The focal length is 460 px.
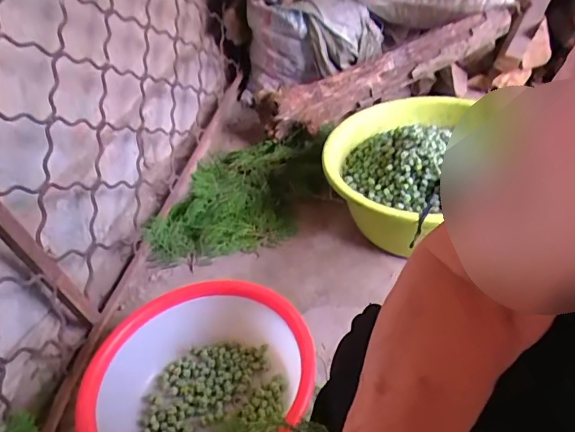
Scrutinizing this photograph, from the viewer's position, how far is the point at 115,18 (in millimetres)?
999

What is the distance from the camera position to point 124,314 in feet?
3.24

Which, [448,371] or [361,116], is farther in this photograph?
[361,116]

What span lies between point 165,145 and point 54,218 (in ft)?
1.28

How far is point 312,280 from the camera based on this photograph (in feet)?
3.21

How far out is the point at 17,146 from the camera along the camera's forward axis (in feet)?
2.94

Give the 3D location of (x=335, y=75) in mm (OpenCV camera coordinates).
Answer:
(138, -407, 1335)

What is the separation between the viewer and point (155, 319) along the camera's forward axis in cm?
83.4

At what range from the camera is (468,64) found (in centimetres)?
132.5

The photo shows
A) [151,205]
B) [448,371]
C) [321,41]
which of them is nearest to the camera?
[448,371]

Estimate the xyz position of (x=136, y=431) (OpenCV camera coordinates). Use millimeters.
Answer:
(-251, 358, 775)

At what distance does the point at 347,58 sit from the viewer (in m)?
1.37

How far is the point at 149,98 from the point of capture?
1.21m

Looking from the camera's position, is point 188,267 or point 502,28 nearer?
point 188,267

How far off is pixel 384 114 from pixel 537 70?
0.52m

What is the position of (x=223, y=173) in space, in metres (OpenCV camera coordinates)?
(-0.177, -0.117, 1.274)

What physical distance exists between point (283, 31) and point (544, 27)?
0.74 m

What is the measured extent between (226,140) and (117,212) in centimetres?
43.4

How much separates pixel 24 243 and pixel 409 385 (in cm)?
71.7

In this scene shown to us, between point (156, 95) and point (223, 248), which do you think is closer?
point (223, 248)

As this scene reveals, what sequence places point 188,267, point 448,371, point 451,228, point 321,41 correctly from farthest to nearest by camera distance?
1. point 321,41
2. point 188,267
3. point 451,228
4. point 448,371

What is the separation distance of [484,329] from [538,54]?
122.4 cm

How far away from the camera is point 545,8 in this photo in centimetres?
127.1
